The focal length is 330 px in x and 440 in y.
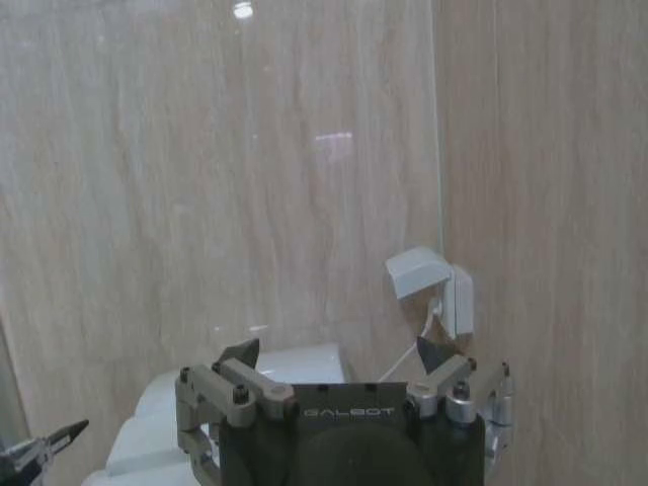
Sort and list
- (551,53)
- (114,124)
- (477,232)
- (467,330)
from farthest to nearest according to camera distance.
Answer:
(114,124)
(467,330)
(477,232)
(551,53)

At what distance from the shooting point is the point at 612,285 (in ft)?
1.092

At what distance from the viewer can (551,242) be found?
41.5 centimetres

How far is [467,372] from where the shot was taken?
15.8 cm

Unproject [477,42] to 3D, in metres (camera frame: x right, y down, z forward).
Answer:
(0.258, -0.256, 0.553)

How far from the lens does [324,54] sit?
2.378ft

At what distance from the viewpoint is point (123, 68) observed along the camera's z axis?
2.363 ft

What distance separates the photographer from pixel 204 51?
0.717 meters

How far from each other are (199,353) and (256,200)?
1.053 feet

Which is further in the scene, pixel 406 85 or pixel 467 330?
pixel 406 85

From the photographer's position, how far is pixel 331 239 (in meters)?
0.782

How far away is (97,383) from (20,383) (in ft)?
0.612

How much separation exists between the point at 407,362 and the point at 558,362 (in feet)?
1.389

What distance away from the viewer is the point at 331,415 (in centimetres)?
13.8

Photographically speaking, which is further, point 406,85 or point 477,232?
point 406,85

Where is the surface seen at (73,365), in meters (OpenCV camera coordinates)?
(-0.622, 0.226, 0.806)

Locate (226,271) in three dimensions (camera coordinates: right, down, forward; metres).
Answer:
(-0.236, 0.050, 0.784)

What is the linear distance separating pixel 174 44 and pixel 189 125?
5.15 inches

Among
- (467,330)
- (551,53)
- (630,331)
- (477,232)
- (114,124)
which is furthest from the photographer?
(114,124)

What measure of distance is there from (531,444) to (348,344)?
1.351 ft

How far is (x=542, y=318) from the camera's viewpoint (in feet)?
1.462

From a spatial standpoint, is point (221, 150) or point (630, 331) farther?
point (221, 150)

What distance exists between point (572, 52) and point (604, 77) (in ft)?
0.166
